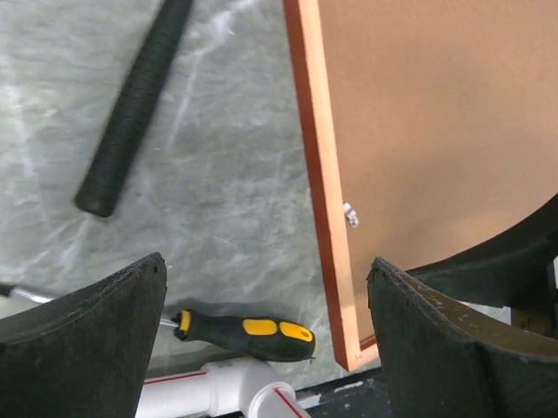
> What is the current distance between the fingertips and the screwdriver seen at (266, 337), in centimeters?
Around 12.4 centimeters to the screwdriver seen at (266, 337).
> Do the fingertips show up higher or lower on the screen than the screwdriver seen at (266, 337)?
The fingertips are higher in the picture.
